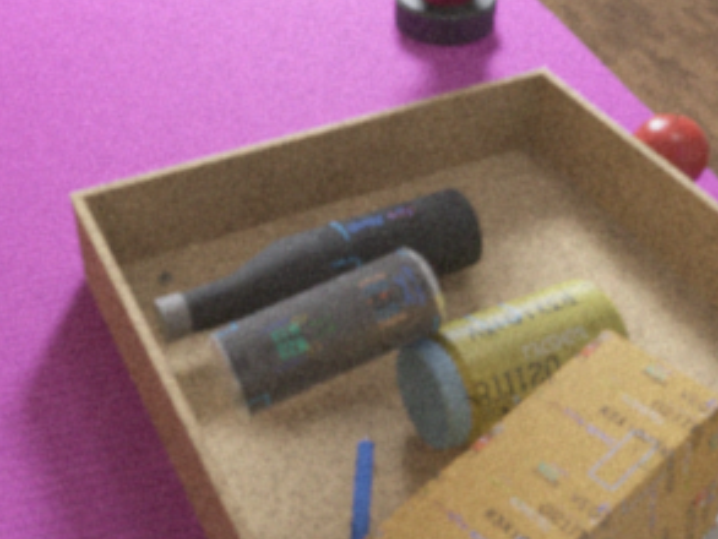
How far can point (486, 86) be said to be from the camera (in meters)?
0.86

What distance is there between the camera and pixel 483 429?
64.1 centimetres

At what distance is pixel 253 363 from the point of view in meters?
0.60

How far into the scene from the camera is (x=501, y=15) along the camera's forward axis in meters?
1.12

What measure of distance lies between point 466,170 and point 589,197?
0.10 metres

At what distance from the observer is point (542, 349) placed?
2.126 ft

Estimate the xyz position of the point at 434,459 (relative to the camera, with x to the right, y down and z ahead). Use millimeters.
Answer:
(46, 115, 668)

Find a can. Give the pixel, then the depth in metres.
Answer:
[327,331], 0.610 metres

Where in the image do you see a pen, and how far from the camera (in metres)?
(359, 518), 0.621 metres

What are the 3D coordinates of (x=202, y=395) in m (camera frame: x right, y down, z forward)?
(-0.102, 0.082, 0.702)

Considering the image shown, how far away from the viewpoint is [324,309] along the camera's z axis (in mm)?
614

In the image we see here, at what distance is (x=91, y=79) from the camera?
3.297 ft

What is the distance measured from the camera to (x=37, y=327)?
2.463 feet
